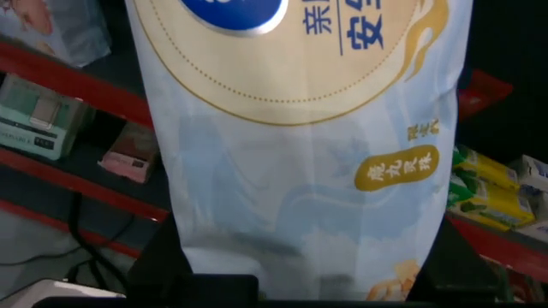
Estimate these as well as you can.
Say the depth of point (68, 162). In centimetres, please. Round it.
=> The depth is 71 cm.
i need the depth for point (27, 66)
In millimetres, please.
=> Looks like 367 mm.
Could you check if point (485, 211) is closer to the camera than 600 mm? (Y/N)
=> Y.
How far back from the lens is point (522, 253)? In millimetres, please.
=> It's 377 mm away.
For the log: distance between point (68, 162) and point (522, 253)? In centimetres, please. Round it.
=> About 93 cm, straight-line.
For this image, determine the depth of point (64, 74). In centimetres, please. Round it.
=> Roughly 36 cm from the viewpoint.
